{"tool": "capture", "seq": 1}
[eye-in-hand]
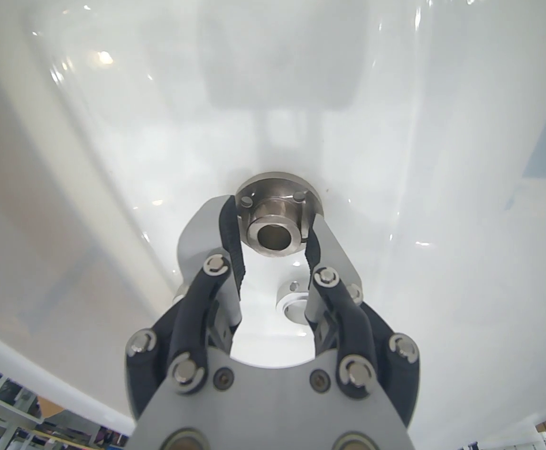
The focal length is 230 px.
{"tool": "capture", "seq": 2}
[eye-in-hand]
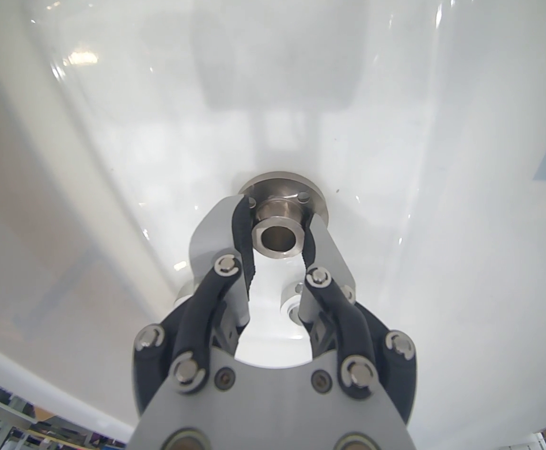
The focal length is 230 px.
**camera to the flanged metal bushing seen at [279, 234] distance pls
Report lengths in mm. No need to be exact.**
123

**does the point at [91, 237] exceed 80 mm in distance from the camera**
yes

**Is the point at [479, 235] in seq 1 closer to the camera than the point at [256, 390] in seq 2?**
no

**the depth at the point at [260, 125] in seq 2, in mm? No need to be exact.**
105

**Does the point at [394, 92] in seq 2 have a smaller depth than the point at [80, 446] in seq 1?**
yes

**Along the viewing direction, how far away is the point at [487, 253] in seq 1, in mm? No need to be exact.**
146

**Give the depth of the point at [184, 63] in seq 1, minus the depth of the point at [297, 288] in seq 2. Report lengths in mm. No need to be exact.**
-74

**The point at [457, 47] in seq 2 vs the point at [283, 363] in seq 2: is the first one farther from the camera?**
no

